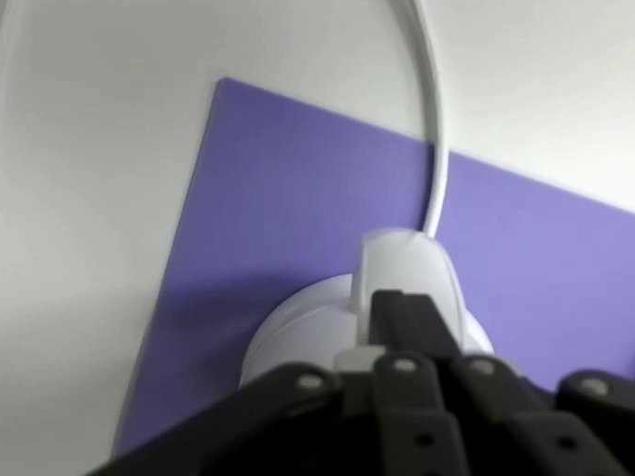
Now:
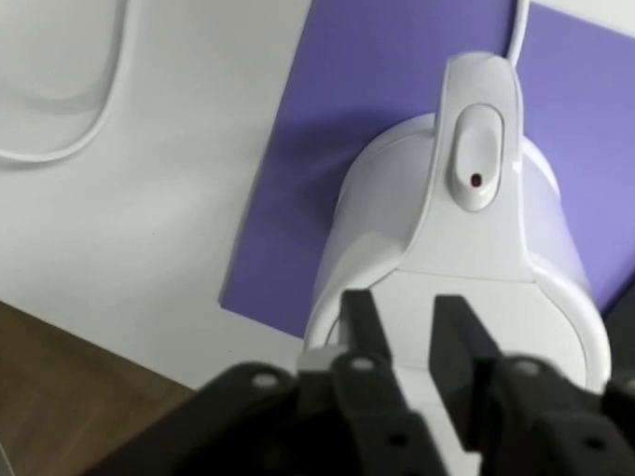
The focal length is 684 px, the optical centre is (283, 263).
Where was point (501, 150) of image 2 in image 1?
hidden
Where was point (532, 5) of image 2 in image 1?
[453, 157]
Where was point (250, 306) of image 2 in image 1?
out of view
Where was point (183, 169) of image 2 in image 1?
[51, 341]
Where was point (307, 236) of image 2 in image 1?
hidden
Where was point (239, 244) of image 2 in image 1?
[124, 428]
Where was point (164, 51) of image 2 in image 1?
[24, 206]
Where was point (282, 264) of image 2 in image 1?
hidden
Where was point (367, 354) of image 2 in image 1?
on the gripper
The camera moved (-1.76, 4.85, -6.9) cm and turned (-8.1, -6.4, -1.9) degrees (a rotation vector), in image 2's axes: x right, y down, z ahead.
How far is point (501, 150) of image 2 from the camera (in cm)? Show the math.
Match in image 1: hidden, so can't triangulate
Depth ≈ 25.2 cm
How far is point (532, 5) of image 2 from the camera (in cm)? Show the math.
Match in image 1: (453, 157)
Lens distortion: small
Without the rotation = (453, 157) rotated by (8.1, 6.4, 1.9) degrees = (549, 57)
Disparity in y = 57 - 5 = 52 px
Pixels from centre = 57 - 263 = -206 px
Depth = (focal length × move down - pixels from centre × move ahead) / disparity = (684 × 4.85 - (-206) × (-6.9)) / 52 = (3317.4 - 1421.4) / 52 = 1896 / 52 = 36.5 cm
